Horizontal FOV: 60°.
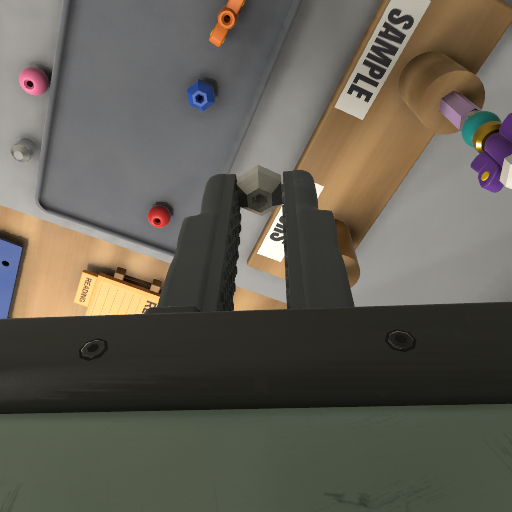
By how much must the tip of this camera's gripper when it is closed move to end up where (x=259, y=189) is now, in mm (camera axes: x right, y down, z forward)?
(-1, 0, -15)

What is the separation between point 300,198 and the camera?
0.14 meters

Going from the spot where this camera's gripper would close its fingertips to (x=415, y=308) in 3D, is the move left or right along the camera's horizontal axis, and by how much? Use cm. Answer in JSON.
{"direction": "right", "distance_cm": 2.6}

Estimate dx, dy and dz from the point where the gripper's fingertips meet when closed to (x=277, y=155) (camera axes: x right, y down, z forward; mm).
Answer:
(13, -46, 135)

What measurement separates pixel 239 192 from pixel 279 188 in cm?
1.4

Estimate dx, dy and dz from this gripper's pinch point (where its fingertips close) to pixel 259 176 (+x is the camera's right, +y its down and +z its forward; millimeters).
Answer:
(-1, -5, -14)

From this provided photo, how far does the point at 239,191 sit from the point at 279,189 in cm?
1.4

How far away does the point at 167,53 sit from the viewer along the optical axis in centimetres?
25.9

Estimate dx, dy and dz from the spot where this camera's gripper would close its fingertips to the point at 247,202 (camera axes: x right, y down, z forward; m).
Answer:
(-0.005, 0.004, -0.012)

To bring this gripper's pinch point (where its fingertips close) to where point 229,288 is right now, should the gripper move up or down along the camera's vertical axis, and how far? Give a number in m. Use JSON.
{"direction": "down", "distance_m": 0.031}

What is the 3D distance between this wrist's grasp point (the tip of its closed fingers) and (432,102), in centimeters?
12.0

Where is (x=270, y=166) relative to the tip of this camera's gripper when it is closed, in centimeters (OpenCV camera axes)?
(0.8, -3.9, 14.0)

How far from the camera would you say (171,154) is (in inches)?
11.62

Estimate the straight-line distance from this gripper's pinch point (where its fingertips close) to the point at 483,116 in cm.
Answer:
10.4

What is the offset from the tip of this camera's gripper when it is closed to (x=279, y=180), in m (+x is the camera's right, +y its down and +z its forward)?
(0.006, -0.004, -0.012)

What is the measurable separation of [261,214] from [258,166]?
0.02m

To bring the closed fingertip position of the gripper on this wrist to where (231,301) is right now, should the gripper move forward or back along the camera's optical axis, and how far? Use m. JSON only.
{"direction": "back", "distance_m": 0.036}

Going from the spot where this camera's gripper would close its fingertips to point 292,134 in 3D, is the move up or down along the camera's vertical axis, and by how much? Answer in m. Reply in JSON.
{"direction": "up", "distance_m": 0.058}

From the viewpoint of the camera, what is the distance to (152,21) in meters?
0.25

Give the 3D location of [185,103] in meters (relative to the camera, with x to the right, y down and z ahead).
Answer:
(-0.044, -0.095, 0.275)
